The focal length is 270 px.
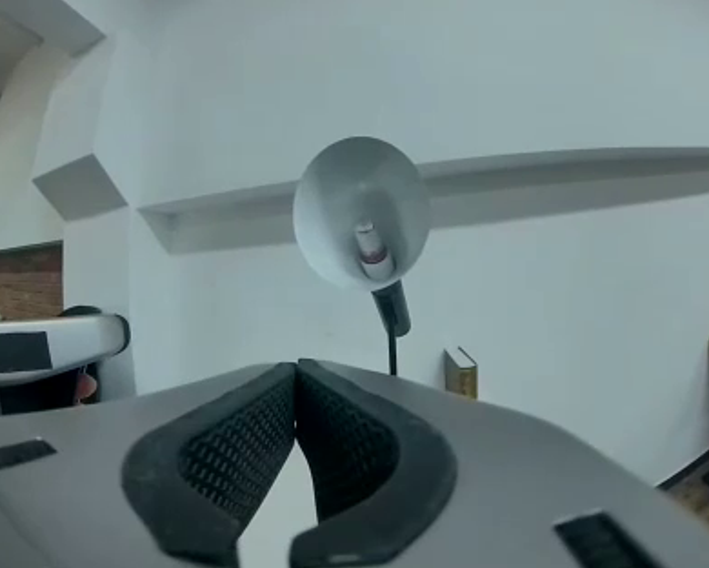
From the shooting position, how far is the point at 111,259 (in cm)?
67.2

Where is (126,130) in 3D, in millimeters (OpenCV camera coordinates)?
(-722, -467, 597)

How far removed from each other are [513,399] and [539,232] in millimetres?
516

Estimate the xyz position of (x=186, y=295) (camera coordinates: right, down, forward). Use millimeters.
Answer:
(-580, 61, 857)

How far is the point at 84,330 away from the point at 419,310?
0.79 meters

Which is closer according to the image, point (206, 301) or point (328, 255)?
point (328, 255)

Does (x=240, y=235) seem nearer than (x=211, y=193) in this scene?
No

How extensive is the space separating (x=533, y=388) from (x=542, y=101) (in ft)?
2.78

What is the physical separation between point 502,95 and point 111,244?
1266 millimetres

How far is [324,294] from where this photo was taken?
83.5 cm

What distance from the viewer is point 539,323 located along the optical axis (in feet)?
2.66

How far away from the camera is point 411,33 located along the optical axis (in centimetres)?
60.9

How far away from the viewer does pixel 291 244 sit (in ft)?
2.73

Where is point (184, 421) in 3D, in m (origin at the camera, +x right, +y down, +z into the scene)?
(-0.043, 0.039, 0.063)

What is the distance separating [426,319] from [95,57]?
1438 mm

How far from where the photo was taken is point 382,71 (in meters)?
0.62

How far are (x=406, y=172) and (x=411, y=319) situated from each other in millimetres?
602

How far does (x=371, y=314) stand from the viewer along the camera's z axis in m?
0.83

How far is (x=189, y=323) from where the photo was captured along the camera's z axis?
0.86m

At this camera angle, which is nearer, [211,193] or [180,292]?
[211,193]

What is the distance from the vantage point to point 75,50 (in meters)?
0.46
